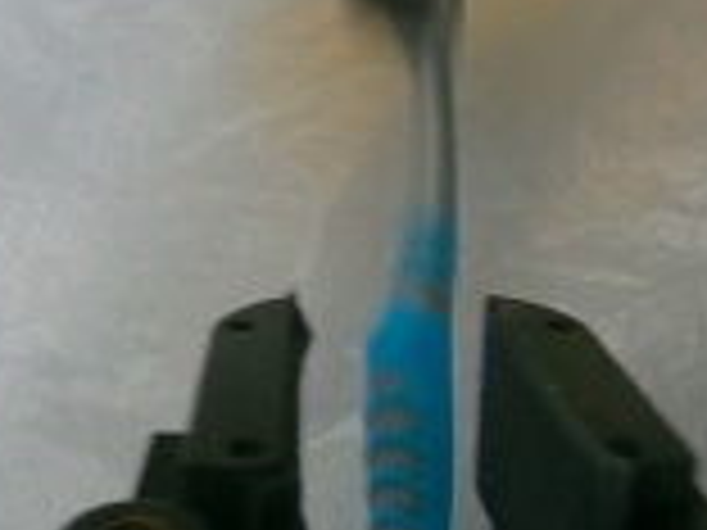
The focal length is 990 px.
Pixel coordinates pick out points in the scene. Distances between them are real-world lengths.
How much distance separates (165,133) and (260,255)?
0.108 feet

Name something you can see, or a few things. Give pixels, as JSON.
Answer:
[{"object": "blue grip", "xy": [414, 450]}]

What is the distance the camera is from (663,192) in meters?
0.155

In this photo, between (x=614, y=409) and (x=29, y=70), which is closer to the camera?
(x=614, y=409)

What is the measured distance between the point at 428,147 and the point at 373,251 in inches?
0.75

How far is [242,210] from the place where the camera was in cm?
16.9

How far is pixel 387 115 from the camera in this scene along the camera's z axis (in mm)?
171

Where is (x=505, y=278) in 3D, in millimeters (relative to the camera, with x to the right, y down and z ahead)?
(23, 2, 154)

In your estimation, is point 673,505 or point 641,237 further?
point 641,237

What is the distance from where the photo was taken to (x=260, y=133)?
17.5 centimetres

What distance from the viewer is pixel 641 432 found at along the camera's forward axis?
77 millimetres

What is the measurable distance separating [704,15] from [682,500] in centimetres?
11.5

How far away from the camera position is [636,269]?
15.1 cm

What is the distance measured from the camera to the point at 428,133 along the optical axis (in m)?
0.163

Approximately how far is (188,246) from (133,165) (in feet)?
0.070

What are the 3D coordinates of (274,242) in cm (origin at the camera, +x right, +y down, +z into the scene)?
(-1.3, -0.4, 16.5)

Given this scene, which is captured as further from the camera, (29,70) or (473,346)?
(29,70)

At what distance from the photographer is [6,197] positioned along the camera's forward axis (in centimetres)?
18.0
